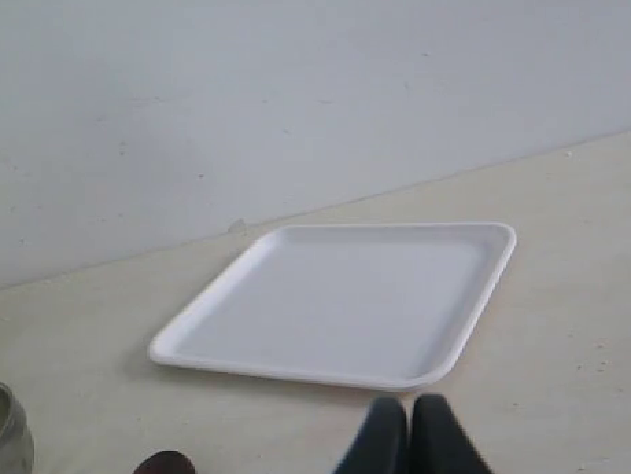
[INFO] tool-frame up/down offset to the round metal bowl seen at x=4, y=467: 17.6 centimeters down.
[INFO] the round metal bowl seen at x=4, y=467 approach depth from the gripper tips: 23.1 centimeters.
